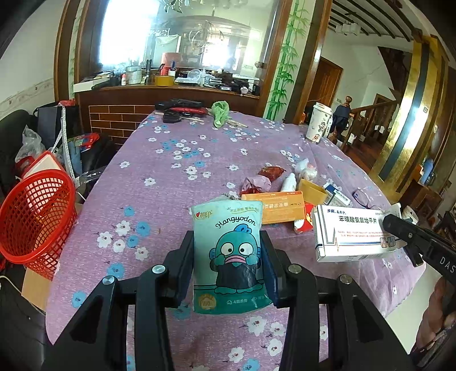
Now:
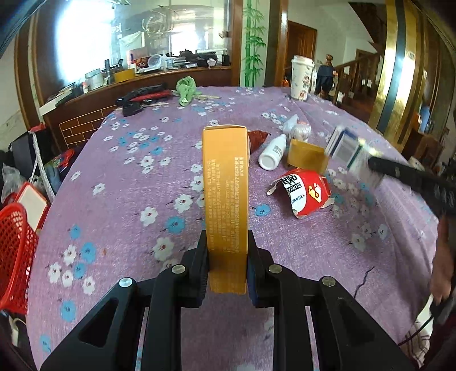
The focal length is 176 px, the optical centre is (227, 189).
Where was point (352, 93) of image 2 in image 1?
[363, 137]
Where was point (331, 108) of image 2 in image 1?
[337, 153]
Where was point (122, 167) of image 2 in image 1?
[169, 169]
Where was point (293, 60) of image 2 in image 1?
[314, 106]
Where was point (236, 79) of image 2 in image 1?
[261, 109]
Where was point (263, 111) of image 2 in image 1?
[281, 148]
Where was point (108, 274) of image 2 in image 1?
[161, 247]
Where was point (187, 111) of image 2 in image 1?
[221, 133]
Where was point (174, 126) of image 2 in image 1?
[211, 145]
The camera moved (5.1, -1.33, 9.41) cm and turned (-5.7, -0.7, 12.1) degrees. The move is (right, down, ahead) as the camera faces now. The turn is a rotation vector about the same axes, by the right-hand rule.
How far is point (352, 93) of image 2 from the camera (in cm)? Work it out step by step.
In image 1: (363, 137)
Lens distortion: too large to triangulate
Depth ≈ 230.3 cm
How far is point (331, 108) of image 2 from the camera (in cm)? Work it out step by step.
In image 1: (337, 153)
Lens distortion: too large to triangulate
Depth ≈ 55.5 cm
